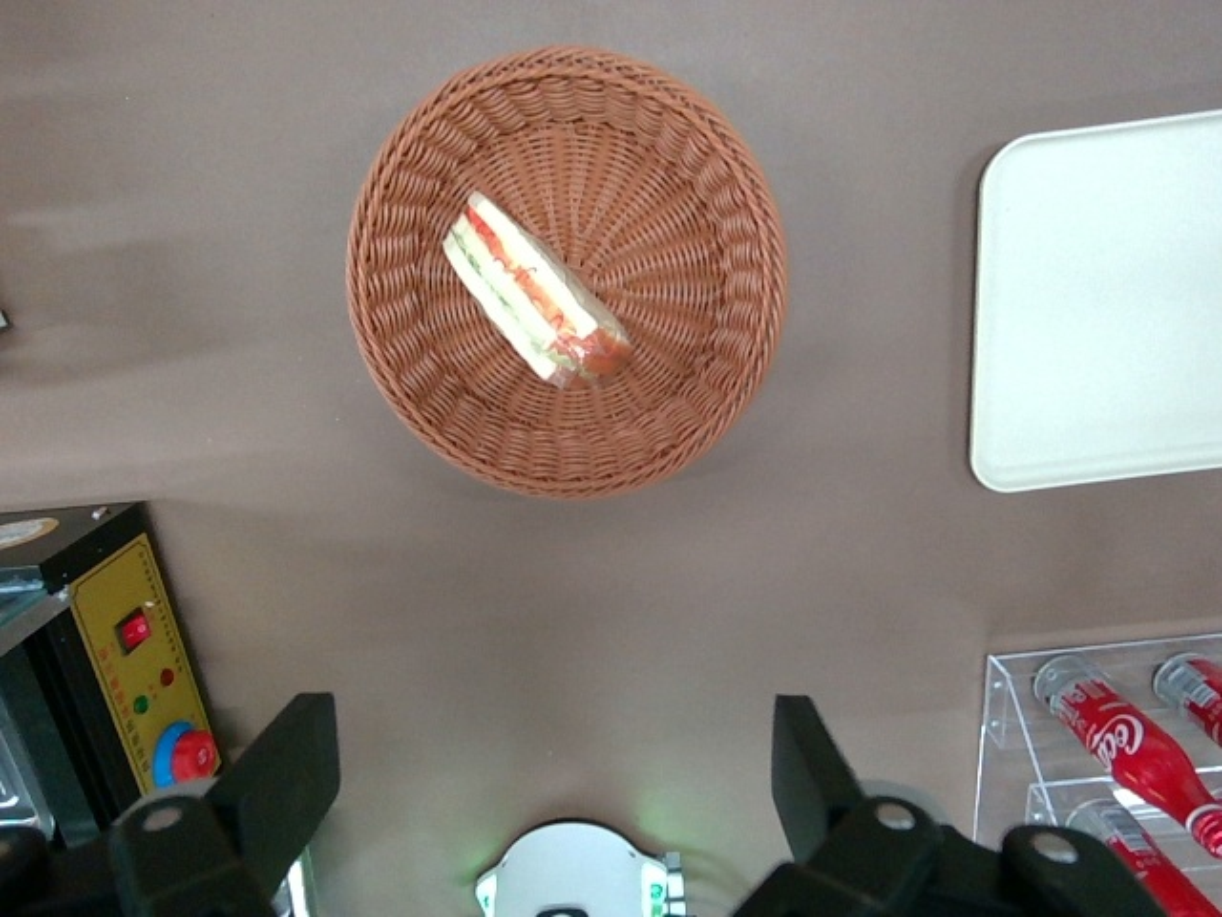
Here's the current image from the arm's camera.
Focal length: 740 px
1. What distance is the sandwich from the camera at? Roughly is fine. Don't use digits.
forty-five centimetres
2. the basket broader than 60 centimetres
no
